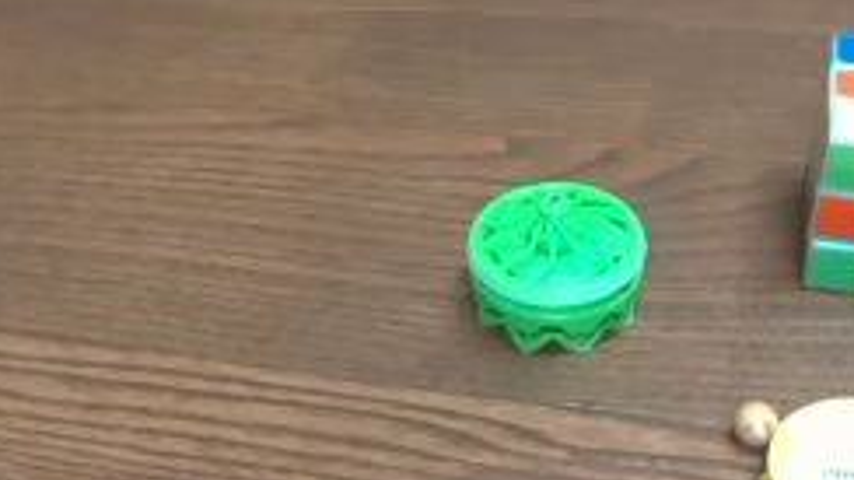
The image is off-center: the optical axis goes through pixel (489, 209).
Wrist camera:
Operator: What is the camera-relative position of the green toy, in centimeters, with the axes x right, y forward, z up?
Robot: (2.0, 33.2, -0.9)
